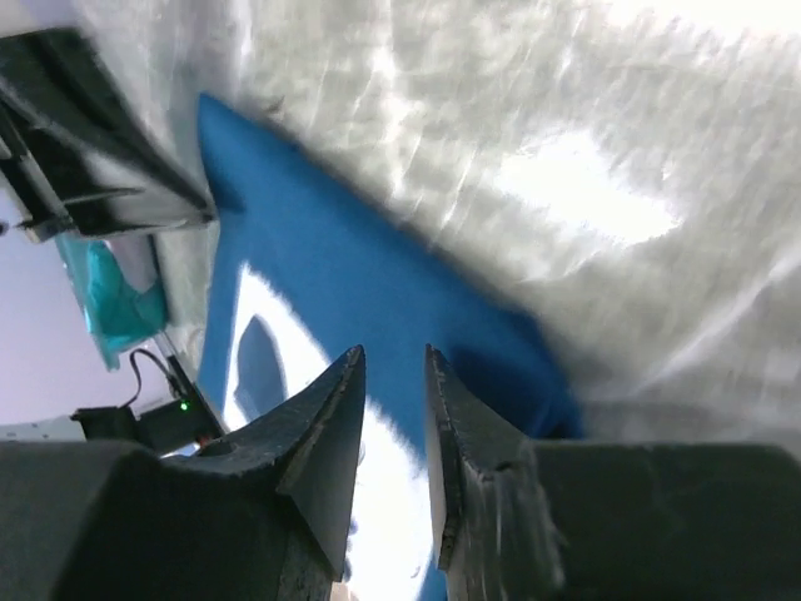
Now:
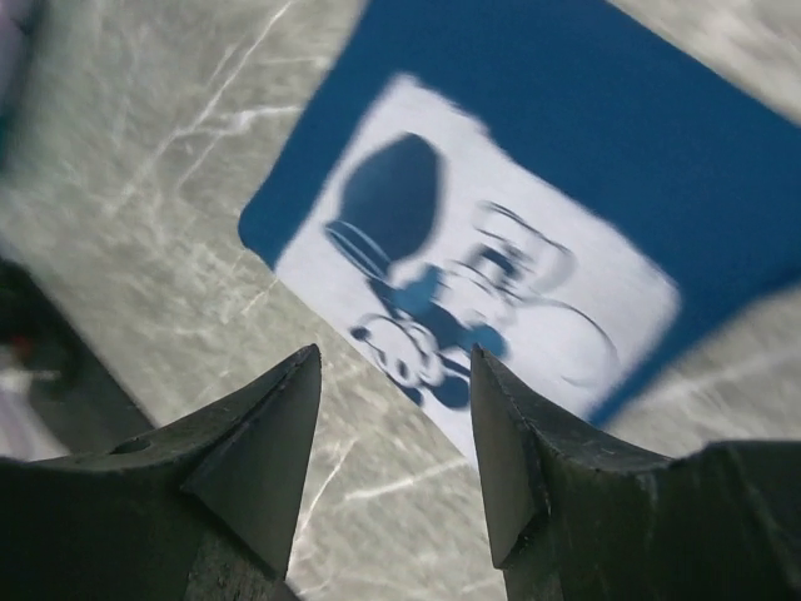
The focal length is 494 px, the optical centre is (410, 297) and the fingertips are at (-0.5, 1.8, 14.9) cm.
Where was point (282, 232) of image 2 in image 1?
[220, 398]
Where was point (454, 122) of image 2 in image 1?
[271, 300]
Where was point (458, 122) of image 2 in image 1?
[273, 300]
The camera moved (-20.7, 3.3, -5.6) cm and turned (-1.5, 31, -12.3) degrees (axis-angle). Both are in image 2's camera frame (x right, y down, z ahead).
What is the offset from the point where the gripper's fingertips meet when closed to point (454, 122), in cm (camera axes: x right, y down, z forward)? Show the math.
Match in image 1: (271, 300)
Lens distortion: small
Corrected for the turn = (271, 300) rotated by (1.5, -31, 12.3) degrees = (-106, 207)
Shift in x = -106 − 454 = -560 px
Pixels from centre = -106 − 410 = -516 px
Depth = (focal length × move right − pixels from centre × move ahead) ÷ shift = (494 × (-20.7) − (-516) × (-5.6)) ÷ (-560) = (-10225.8 − 2889.6) ÷ (-560) = -13115.4 ÷ (-560) = 23.4 cm
Right of the camera = (x − centre x) × depth ÷ focal length = (454 − 410) × 23.4 ÷ 494 = 2.1 cm
Down from the camera = (y − centre y) × depth ÷ focal length = (122 − 297) × 23.4 ÷ 494 = -8.3 cm
From the fingertips = (right, down, depth) − fingertips = (2.1, -8.3, 23.4) − (-0.5, 1.8, 14.9) = (2.6, -10.1, 8.5) cm
Would closing now pinch that exact spot? no
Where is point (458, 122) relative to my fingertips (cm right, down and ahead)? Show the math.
Match in image 1: (273, 300)
Lens distortion: small
Corrected for the turn = (273, 300) rotated by (1.5, -31, 12.3) degrees = (-102, 207)
Shift in x = -102 − 458 = -560 px
Pixels from centre = -102 − 410 = -512 px
Depth = (focal length × move right − pixels from centre × move ahead) ÷ shift = (494 × (-20.7) − (-512) × (-5.6)) ÷ (-560) = (-10225.8 − 2867.2) ÷ (-560) = -13093 ÷ (-560) = 23.4 cm
Right of the camera = (x − centre x) × depth ÷ focal length = (458 − 410) × 23.4 ÷ 494 = 2.3 cm
Down from the camera = (y − centre y) × depth ÷ focal length = (122 − 297) × 23.4 ÷ 494 = -8.3 cm
From the fingertips = (right, down, depth) − fingertips = (2.3, -8.3, 23.4) − (-0.5, 1.8, 14.9) = (2.8, -10.1, 8.5) cm
Would closing now pinch that exact spot? no
